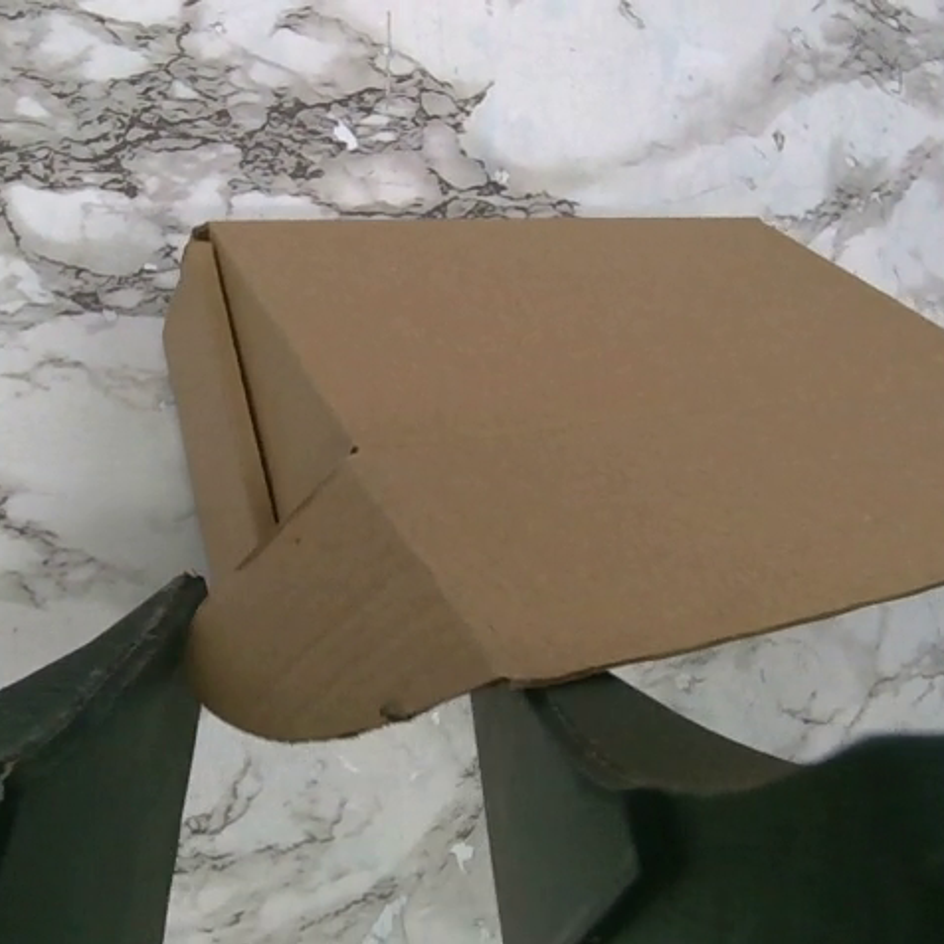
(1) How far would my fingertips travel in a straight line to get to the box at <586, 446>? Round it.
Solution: 2 inches
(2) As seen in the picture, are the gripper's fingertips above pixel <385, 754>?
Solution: yes
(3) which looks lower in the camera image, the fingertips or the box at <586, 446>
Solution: the fingertips
